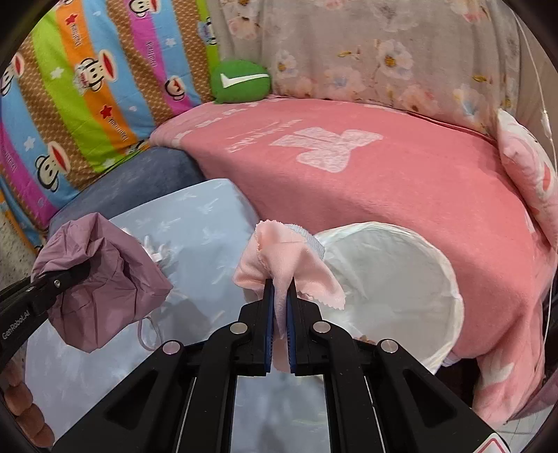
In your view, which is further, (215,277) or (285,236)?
(215,277)

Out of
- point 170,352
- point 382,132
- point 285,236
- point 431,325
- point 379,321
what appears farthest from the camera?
point 382,132

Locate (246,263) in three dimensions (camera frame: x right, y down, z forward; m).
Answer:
(-0.020, 0.017, 0.125)

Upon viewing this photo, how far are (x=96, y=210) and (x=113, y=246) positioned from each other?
2.162 feet

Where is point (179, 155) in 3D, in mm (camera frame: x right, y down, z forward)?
(-387, -302, 728)

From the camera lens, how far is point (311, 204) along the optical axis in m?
0.413

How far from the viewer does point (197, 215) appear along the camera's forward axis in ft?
1.353

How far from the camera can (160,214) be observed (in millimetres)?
432

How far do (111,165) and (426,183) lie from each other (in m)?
1.220

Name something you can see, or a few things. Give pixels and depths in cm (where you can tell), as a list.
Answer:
- green plush ball (241, 82): 97.1 cm
- floral quilt (384, 52)
- pink fabric scrap (289, 265): 10.7 cm
- pink blanket (384, 181): 35.9 cm
- striped monkey-print cover (87, 87)
- white round bin (412, 279): 31.3 cm

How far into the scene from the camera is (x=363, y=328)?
389 mm

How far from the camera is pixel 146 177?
0.662m

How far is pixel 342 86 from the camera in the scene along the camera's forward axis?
79.6cm

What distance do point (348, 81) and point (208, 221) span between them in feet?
2.865

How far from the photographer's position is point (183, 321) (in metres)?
0.251

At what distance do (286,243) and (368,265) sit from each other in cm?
30.1

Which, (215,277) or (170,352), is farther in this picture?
(215,277)

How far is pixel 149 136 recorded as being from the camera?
893 mm
